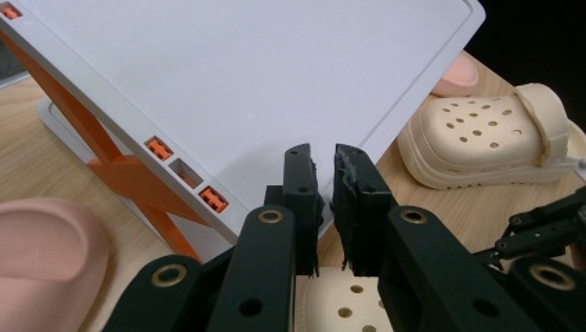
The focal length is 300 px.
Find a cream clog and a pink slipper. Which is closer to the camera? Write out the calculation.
Cream clog: at (505, 140), depth ≈ 30.9 cm
Pink slipper: at (54, 238), depth ≈ 20.6 cm
Compare the depths: 20.6 < 30.9
Closer to the camera: pink slipper
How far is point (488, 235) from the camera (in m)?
0.334
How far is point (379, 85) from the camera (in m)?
0.150
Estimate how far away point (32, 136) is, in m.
0.264
